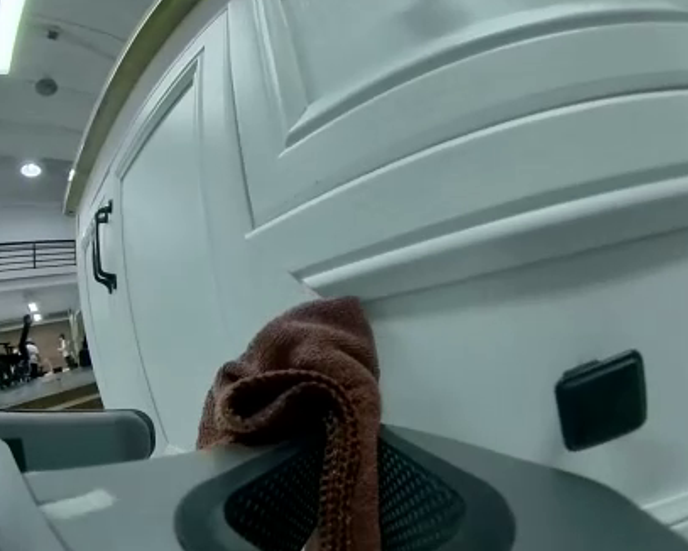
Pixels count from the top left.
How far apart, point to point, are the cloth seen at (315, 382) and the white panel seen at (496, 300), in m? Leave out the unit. 0.073
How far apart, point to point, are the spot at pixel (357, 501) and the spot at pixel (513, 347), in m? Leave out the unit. 0.083
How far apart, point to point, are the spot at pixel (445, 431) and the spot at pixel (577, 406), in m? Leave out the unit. 0.056
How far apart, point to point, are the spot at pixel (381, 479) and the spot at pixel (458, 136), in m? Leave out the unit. 0.136
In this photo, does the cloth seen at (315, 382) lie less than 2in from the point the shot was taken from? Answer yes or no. no
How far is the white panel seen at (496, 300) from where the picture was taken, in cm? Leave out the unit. 8.4
